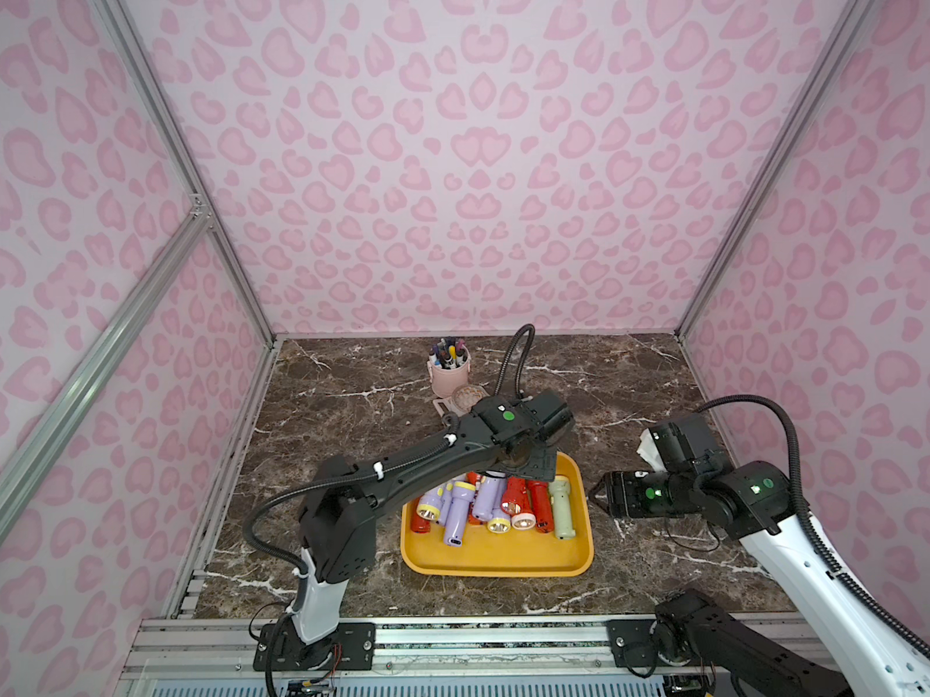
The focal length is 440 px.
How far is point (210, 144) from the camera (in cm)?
87.2
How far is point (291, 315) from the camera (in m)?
1.22
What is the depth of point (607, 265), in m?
1.10
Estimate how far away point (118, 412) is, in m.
0.74
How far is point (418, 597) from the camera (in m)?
0.80
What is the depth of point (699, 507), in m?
0.51
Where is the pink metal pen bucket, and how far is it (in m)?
(447, 384), 1.037 m
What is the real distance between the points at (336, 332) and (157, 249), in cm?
50.6
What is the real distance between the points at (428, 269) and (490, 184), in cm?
26.4
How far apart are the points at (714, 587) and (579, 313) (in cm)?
71.2
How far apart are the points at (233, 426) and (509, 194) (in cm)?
87.8
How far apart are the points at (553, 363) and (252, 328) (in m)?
0.83
